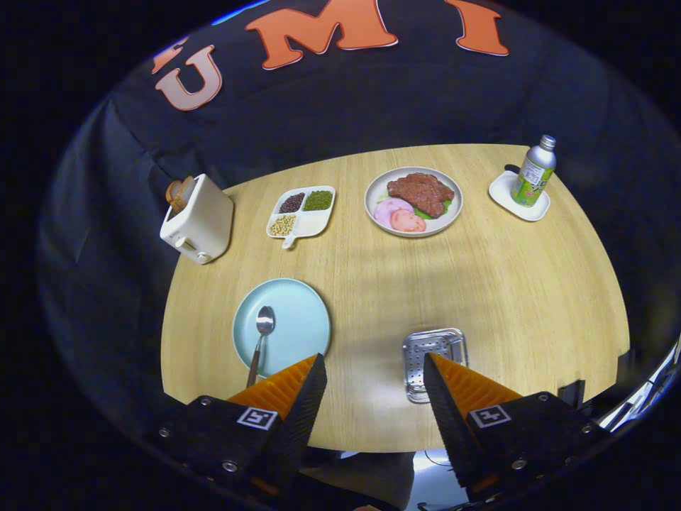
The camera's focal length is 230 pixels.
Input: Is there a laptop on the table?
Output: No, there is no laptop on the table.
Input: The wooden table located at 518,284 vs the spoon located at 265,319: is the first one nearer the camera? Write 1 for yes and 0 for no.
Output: 1
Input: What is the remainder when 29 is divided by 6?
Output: The remainder is 5.
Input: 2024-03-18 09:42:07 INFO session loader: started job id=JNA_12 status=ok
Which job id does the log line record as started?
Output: JNA_12
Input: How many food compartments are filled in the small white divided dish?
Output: Three compartments
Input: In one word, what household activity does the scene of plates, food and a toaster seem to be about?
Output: Cooking
